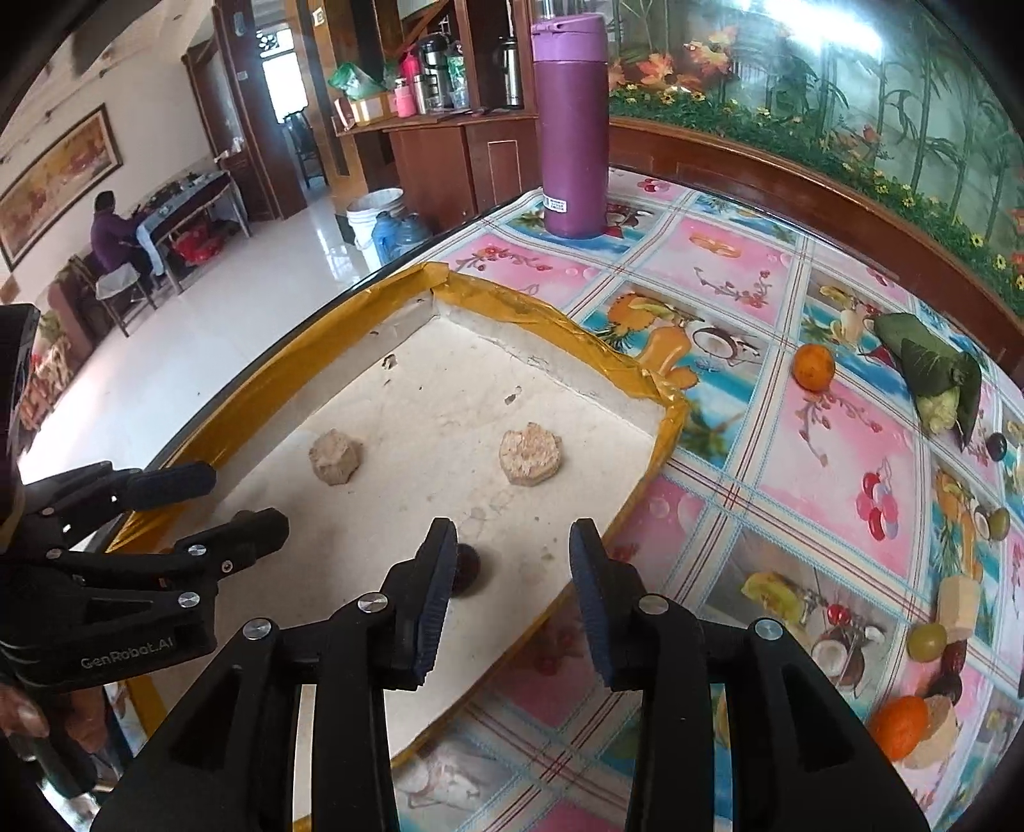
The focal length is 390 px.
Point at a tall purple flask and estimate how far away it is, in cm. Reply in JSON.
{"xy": [572, 128], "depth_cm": 25.4}
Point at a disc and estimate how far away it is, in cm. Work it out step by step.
Position in the image: (530, 456)
Edges: (500, 466), (562, 442)
Size in the image = sqrt((562 - 500)^2 + (466 - 442)^2) = 66 px
Physical size ≈ 3.1 cm
Distance from the camera = focal length * physical size / size in the image = 390 * 3.1 / 66 = 18.3 cm
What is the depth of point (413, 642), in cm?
6.8
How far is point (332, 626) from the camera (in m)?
0.07
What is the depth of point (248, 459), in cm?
19.9
